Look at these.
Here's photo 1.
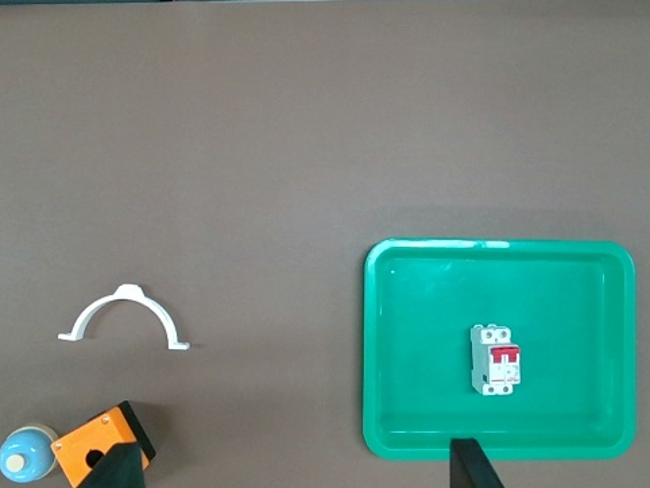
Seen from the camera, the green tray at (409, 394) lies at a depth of 638 mm.
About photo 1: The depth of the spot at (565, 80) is 665 mm.
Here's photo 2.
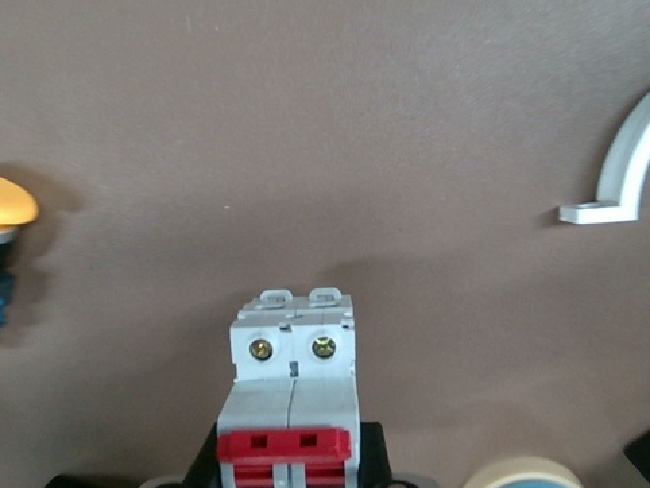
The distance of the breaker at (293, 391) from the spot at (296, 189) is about 94 mm.
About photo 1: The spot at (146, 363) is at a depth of 631 mm.
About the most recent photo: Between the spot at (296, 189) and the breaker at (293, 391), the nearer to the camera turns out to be the breaker at (293, 391).
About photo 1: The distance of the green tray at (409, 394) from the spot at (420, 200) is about 241 mm.
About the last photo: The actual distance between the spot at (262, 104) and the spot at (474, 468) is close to 184 mm.
